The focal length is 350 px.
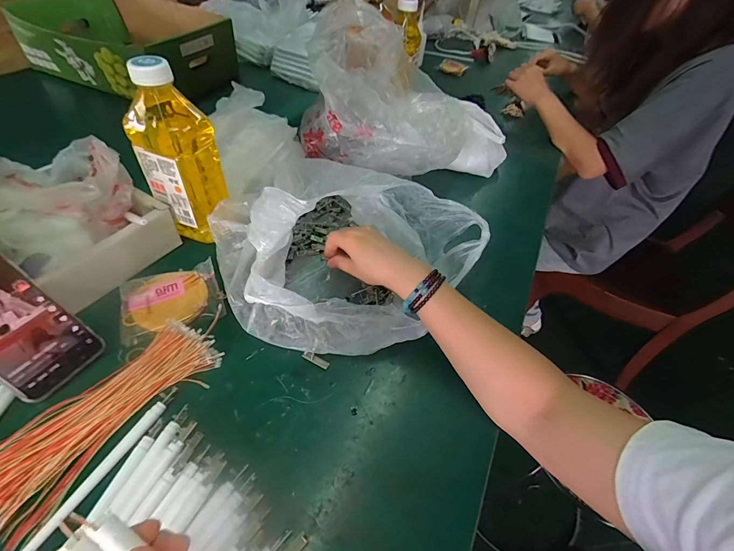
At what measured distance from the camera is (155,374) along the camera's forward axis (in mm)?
359

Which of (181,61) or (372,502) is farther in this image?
(181,61)

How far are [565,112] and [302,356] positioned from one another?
794 millimetres

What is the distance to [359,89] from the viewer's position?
0.552 m

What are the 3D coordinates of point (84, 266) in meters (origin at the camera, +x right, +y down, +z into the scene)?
(-0.318, -0.010, 0.396)

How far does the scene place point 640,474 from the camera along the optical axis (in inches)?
9.32

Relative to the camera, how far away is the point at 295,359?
397 millimetres

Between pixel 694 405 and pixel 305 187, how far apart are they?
1840mm

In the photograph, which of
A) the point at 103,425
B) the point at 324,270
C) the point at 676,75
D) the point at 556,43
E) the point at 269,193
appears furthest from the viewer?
the point at 556,43

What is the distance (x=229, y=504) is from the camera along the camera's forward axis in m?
0.292

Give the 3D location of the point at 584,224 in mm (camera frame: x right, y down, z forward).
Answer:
(610, -144, 985)

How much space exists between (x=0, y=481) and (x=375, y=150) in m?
0.565

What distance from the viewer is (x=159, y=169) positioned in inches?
16.86

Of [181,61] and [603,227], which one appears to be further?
[603,227]

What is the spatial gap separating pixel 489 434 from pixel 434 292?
15.6 centimetres

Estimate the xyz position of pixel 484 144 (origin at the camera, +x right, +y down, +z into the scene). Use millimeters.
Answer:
(219, -244, 658)

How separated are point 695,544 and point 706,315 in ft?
3.621

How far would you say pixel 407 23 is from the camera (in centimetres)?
71.5

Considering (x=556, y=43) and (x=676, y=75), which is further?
(x=556, y=43)

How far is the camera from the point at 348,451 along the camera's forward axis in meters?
0.336

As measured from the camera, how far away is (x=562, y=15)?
2196 mm

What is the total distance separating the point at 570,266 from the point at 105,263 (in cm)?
111.0

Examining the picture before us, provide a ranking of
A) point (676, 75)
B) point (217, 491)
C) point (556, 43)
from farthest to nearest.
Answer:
point (556, 43) > point (676, 75) > point (217, 491)
